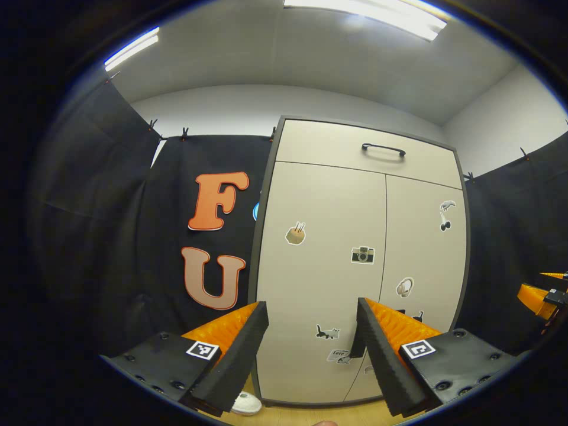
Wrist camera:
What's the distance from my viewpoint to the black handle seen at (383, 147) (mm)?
392
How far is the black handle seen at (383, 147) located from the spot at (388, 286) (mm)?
366
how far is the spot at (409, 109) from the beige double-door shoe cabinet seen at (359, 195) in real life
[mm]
2255
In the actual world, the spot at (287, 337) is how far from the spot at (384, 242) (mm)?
308
